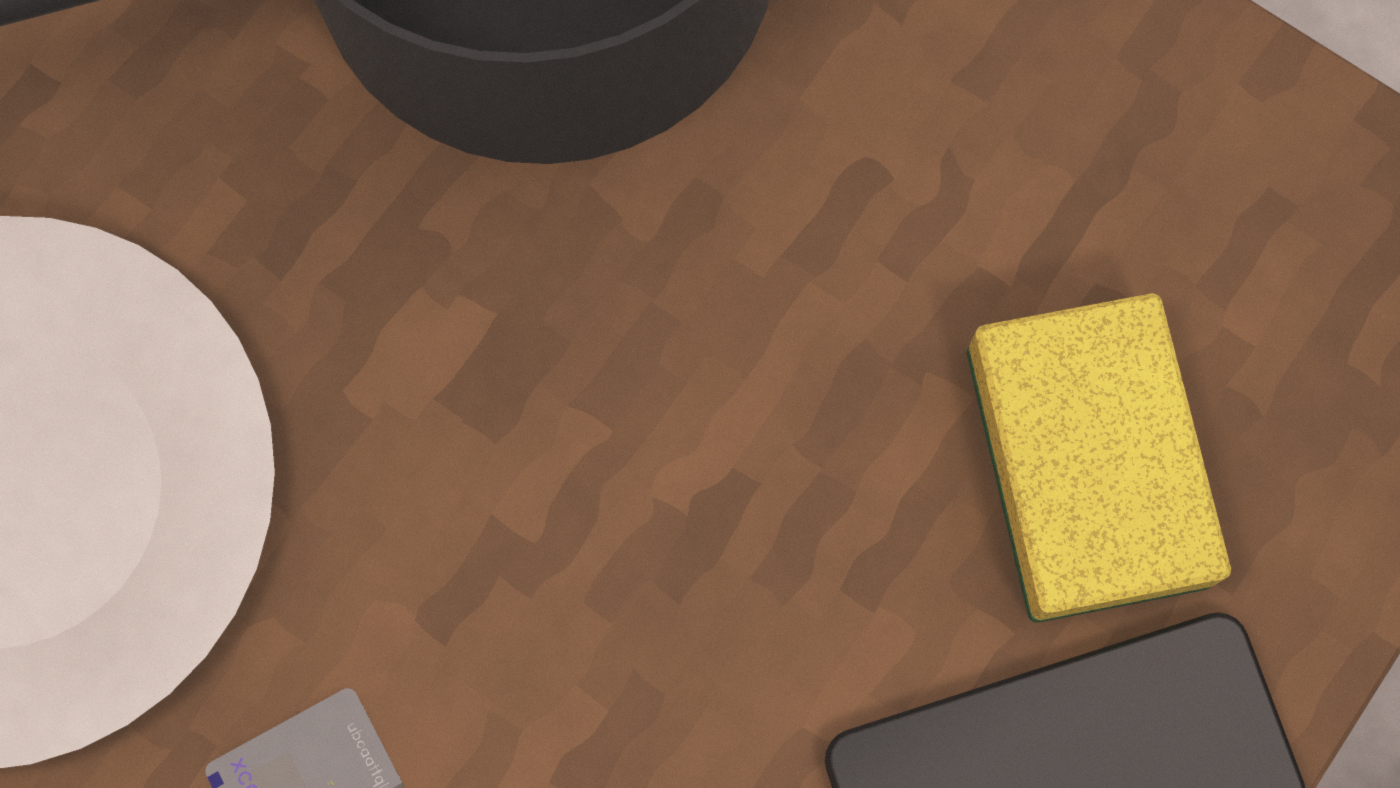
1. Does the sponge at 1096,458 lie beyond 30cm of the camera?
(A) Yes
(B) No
(A)
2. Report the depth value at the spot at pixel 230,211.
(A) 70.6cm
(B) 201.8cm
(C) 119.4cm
(A)
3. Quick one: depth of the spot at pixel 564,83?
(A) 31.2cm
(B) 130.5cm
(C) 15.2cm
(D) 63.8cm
(D)
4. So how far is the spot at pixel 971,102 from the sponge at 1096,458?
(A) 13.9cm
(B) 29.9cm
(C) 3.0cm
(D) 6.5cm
(A)
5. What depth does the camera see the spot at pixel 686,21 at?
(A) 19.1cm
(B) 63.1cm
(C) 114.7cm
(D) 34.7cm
(B)
